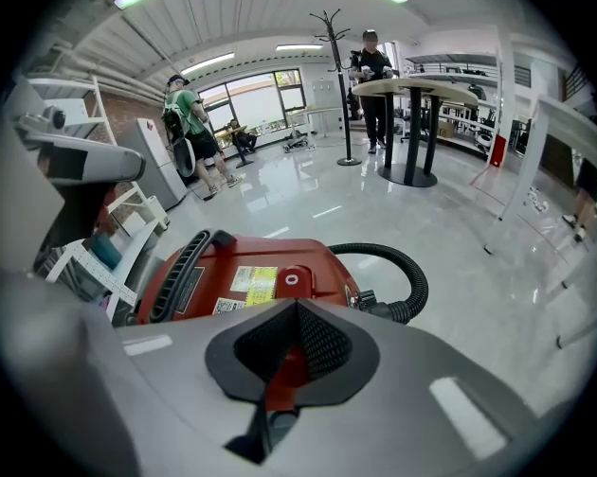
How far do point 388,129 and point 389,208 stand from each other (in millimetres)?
836

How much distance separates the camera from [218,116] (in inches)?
134.77

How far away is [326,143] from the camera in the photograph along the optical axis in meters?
2.607

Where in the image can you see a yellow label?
(253, 278)

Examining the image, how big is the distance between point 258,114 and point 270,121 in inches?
18.88

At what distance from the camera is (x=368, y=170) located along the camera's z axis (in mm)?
1236

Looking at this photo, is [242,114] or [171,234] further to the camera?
[242,114]

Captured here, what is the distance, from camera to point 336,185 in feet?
3.679

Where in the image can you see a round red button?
(291, 278)

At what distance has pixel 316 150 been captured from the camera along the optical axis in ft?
7.472

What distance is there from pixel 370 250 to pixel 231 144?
17.833 feet

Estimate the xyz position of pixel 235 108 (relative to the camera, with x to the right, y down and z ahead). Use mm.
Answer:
(-2068, -4243, 3431)

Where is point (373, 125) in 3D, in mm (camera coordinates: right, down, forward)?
(1166, -1741, 1693)

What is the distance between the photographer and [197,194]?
199.3 centimetres

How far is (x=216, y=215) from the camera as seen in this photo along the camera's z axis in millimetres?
1238

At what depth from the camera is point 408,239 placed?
1.960 feet

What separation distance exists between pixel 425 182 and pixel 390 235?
2.595ft

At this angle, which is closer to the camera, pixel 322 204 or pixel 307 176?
pixel 322 204

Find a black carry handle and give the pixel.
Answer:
(178, 269)
